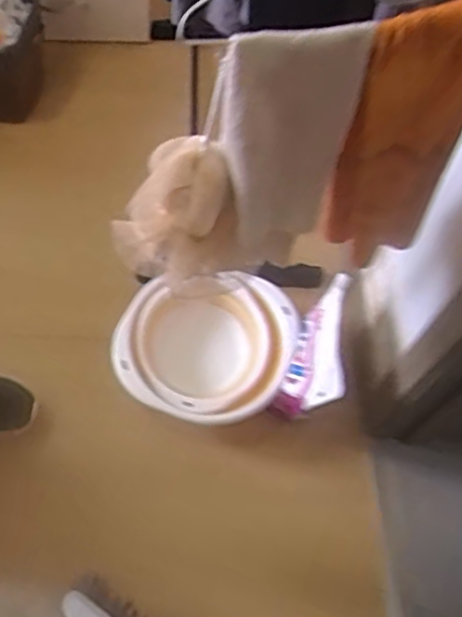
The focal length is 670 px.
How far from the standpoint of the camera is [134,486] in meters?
1.217

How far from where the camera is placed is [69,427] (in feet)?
4.075

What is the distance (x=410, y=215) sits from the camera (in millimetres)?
784

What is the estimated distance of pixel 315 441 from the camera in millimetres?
1240

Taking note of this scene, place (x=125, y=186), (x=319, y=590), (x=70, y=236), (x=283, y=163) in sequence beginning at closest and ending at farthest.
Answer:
(x=283, y=163)
(x=319, y=590)
(x=70, y=236)
(x=125, y=186)

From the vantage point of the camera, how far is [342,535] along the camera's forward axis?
1145mm

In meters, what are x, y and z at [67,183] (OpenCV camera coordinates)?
(-0.374, -0.285, 1.476)

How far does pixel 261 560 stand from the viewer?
115.6cm

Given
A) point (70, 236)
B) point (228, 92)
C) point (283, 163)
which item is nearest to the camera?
point (228, 92)

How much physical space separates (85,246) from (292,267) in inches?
17.19

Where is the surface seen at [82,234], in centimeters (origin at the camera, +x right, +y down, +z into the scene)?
(-31.9, -15.8, 139.5)

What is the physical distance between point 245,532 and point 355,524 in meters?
0.183

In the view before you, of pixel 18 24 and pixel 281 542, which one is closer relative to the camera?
pixel 281 542

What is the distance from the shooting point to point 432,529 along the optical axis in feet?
3.952

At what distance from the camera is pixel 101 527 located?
1190mm

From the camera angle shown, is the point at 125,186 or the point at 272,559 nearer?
the point at 272,559

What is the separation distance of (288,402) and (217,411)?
13.3 cm

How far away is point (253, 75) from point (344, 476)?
2.684 feet

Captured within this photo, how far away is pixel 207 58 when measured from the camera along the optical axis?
62.76 inches

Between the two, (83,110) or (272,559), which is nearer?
(272,559)

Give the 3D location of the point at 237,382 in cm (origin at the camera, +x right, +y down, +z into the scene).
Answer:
(0.9, 12.9, 121.2)

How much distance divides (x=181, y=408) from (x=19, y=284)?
1.411 feet

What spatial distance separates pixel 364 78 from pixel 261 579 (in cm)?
85.3
